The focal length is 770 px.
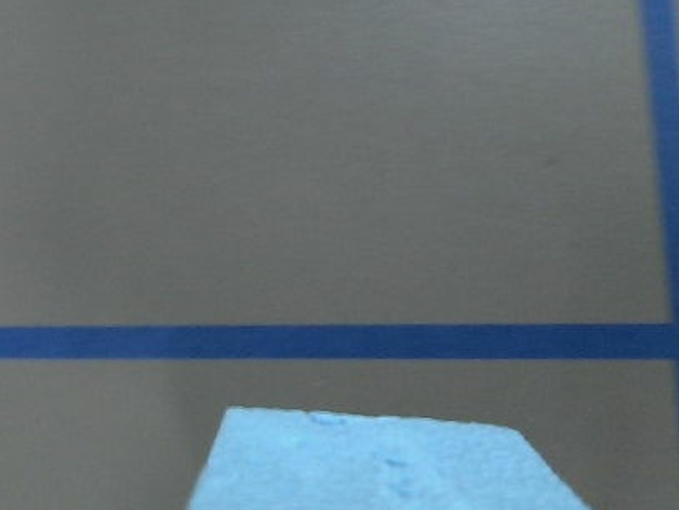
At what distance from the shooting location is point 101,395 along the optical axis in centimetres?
23.7

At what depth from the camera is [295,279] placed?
23.5 cm

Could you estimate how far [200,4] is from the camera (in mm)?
240

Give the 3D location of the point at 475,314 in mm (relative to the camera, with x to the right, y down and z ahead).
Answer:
(40, 17, 231)

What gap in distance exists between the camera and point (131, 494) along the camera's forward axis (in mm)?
236

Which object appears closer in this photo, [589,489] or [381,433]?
[381,433]

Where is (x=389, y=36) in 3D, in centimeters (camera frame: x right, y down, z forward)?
(1.5, -6.7, 23.4)

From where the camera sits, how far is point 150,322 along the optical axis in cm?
23.8

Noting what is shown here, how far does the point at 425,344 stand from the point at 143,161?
4.06 inches

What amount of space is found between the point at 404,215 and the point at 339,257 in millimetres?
23

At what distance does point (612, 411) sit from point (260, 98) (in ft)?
0.453

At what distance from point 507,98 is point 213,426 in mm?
132

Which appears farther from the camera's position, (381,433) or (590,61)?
(590,61)

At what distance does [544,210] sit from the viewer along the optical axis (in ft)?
0.754

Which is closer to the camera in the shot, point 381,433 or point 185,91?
point 381,433

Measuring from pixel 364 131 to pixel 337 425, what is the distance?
0.120 m

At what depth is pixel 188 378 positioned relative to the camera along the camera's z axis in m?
0.237

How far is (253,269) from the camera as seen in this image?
0.237 meters

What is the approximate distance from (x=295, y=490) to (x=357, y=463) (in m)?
0.014

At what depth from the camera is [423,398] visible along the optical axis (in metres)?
0.232

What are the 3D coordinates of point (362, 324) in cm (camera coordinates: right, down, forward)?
(0.7, 2.1, 23.4)
